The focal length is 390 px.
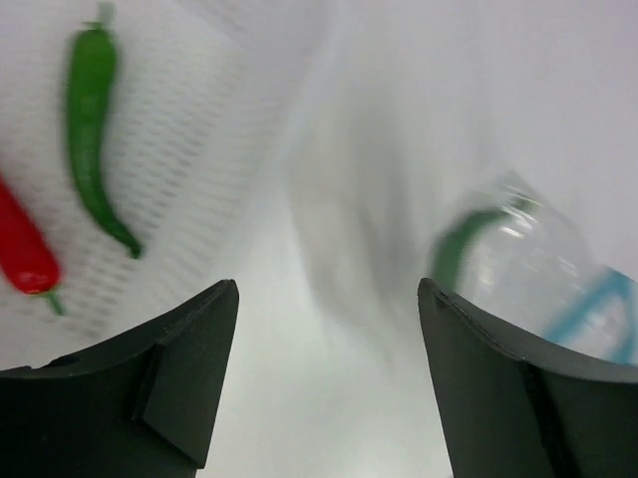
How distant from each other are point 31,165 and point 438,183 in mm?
361

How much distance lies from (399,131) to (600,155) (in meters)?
0.324

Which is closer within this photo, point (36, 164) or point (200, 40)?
point (36, 164)

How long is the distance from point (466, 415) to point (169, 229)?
0.275 meters

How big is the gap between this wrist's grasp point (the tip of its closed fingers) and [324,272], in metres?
0.223

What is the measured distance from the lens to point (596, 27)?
1.655ft

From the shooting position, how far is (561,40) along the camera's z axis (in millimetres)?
480

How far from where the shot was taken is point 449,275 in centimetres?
42.9

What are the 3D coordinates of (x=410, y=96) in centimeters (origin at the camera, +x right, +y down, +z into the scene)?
(8.8, -14.7, 39.8)

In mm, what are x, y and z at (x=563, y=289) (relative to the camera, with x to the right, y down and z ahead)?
(315, 65, 506)

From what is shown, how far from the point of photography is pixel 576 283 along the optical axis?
20.34 inches

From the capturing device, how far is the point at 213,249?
33.1cm

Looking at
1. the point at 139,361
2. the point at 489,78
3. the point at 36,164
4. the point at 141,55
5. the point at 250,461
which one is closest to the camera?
the point at 139,361

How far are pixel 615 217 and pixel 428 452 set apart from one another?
41.4 centimetres

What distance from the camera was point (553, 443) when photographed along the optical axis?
0.061m

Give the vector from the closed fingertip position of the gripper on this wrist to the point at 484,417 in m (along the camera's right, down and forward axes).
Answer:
(0.035, 0.020, -0.064)

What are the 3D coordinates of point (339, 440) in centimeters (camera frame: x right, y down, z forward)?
(1.5, 20.2, 38.9)

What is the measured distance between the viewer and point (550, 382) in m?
0.060

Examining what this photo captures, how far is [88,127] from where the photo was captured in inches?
10.45

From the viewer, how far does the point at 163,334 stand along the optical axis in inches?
3.60

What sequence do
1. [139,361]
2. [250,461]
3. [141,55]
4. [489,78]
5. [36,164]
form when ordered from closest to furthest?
[139,361], [36,164], [141,55], [250,461], [489,78]

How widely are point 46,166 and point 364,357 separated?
1.044 feet

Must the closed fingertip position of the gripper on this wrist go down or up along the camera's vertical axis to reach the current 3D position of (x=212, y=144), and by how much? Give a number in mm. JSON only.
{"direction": "up", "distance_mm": 98}

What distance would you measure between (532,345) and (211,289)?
10.0 cm

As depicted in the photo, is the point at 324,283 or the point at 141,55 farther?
the point at 324,283

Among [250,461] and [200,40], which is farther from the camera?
[250,461]

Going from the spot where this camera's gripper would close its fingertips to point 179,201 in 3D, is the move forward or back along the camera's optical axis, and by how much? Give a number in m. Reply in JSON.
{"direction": "forward", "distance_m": 0.167}
